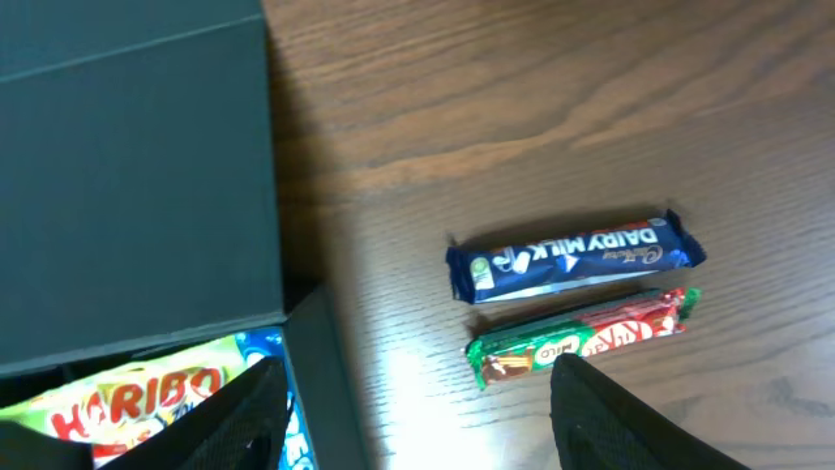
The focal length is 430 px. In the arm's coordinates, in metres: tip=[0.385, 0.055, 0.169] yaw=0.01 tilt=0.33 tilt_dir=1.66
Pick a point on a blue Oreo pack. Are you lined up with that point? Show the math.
Blue Oreo pack: pixel (647, 247)
Where the gripper would land: (423, 258)
Offset right in the picture ~ 0.129 m
Offset up in the picture ~ 0.012 m
Picture right, in the arm's axes = (cos(yaw), sin(yaw)) = (cos(0.01), sin(0.01)) = (1.000, 0.010)
Picture up, in the arm's axes = (-sin(yaw), cos(yaw)) = (-0.010, 1.000)
Move = offset right * picture right + offset up * picture up = 0.129 * (1.000, 0.010) + 0.012 * (-0.010, 1.000) = (0.129, 0.013) m
Target = tip + move = (0.385, 0.055) + (0.129, 0.013) = (0.514, 0.068) m
Length of the move = sqrt(0.129**2 + 0.013**2) = 0.130 m
Lined up (within 0.02 m)? 0.130 >= 0.02, so no
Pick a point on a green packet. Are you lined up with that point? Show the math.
Green packet: pixel (517, 350)
Where the gripper would land: (423, 258)
Offset right in the picture ~ 0.057 m
Offset up in the picture ~ -0.053 m
Picture right, in the arm's axes = (cos(yaw), sin(yaw)) = (cos(0.01), sin(0.01)) = (1.000, 0.010)
Picture up, in the arm's axes = (-sin(yaw), cos(yaw)) = (-0.010, 1.000)
Move = offset right * picture right + offset up * picture up = 0.057 * (1.000, 0.010) + (-0.053) * (-0.010, 1.000) = (0.058, -0.052) m
Target = tip + move = (0.385, 0.055) + (0.058, -0.052) = (0.443, 0.003) m
Length of the move = sqrt(0.058**2 + (-0.052)**2) = 0.078 m
Lined up (within 0.02 m)? 0.078 >= 0.02, so no
